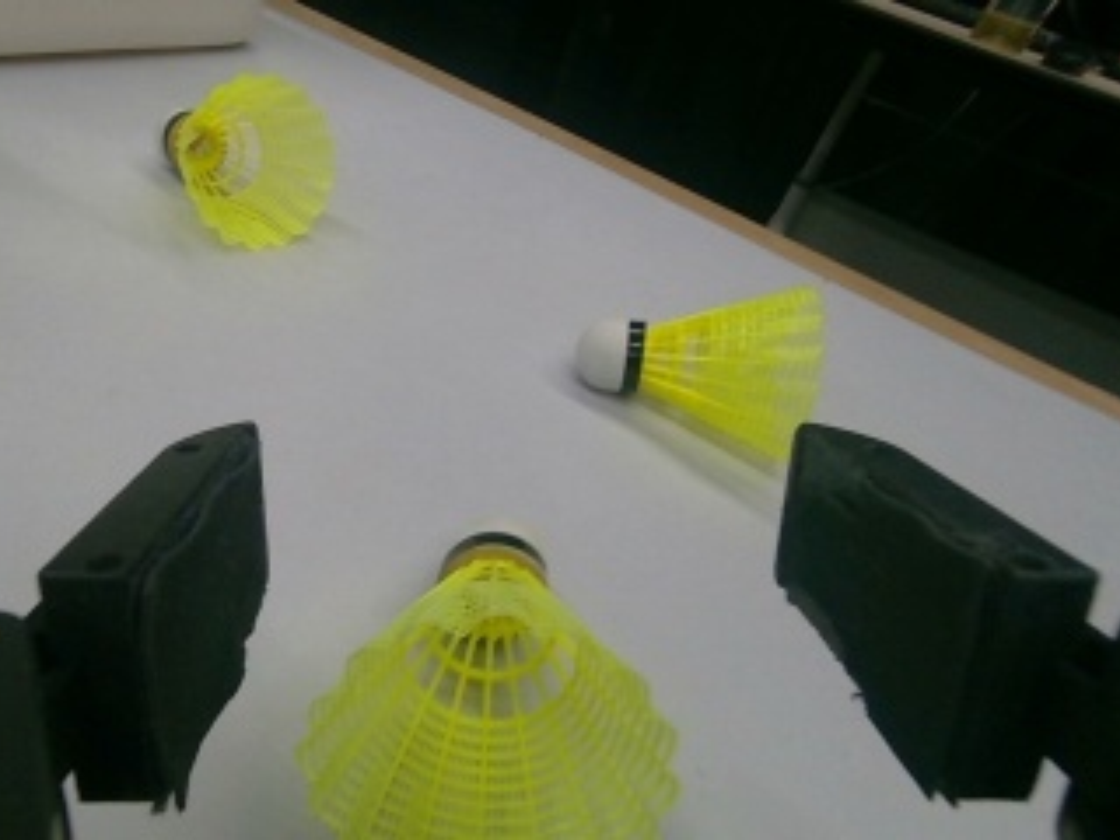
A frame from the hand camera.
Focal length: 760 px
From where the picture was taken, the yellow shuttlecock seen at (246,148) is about 0.304 metres away.
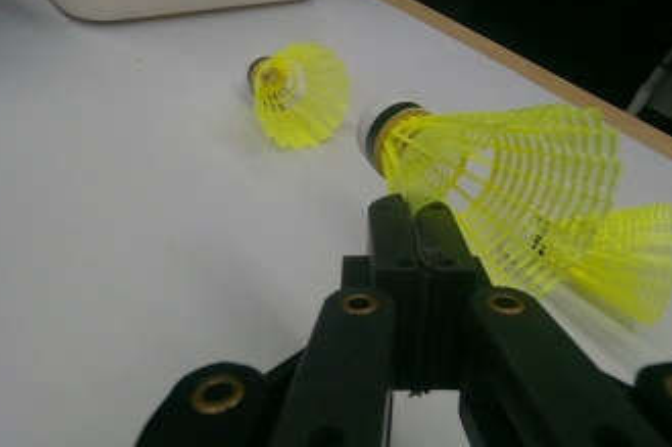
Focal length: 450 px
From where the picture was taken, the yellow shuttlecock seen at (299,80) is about 0.286 metres away.
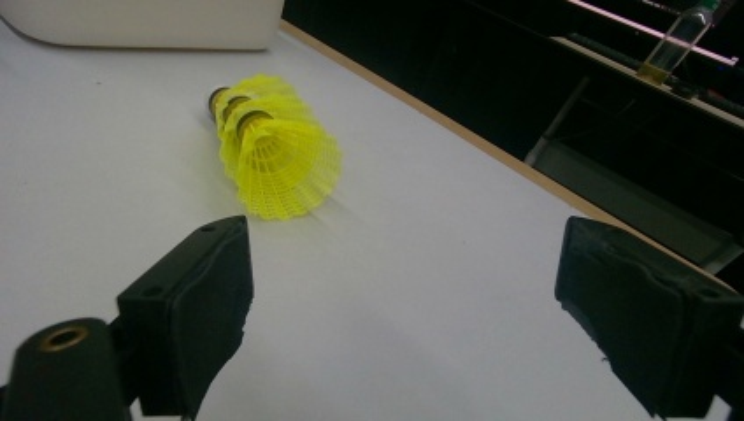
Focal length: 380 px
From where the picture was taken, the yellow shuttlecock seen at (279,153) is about 0.238 metres away.
